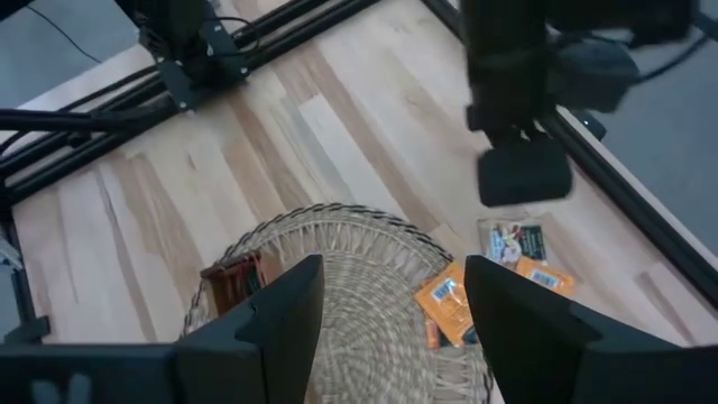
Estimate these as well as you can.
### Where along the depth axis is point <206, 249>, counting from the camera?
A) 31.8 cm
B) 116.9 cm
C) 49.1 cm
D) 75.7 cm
C

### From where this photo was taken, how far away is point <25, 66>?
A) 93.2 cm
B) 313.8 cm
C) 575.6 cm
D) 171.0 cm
D

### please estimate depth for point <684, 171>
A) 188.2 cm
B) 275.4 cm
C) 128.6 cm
C

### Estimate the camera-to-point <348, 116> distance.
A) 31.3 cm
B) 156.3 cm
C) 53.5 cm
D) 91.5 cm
C

